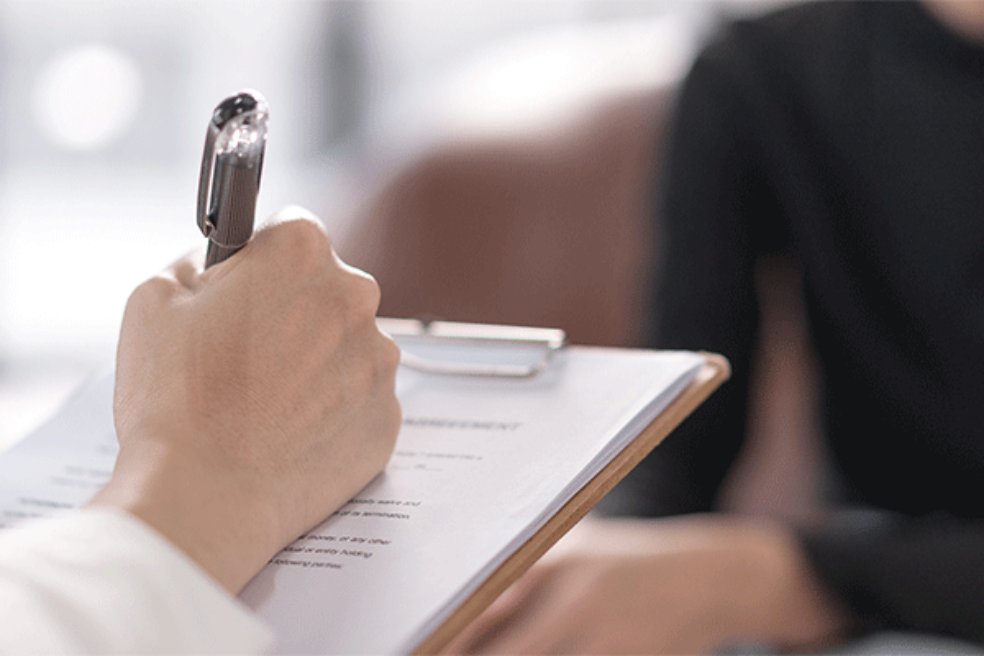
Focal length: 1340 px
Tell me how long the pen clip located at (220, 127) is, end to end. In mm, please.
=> About 43 millimeters.
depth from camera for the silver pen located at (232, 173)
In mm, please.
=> It's about 377 millimeters away.
